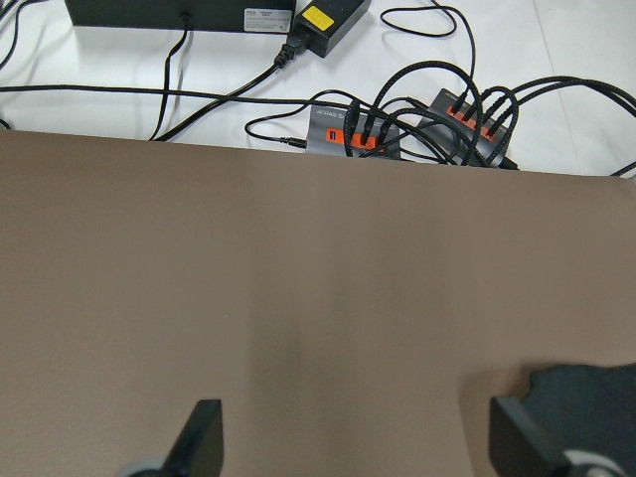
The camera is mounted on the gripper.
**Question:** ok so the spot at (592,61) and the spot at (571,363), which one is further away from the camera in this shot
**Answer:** spot at (592,61)

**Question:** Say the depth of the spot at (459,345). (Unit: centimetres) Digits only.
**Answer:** 33.4

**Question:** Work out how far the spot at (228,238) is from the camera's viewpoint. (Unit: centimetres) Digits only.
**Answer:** 33.2

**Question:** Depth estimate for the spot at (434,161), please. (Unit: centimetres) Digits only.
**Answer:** 47.1

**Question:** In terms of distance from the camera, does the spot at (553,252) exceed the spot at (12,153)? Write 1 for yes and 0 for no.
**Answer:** 1

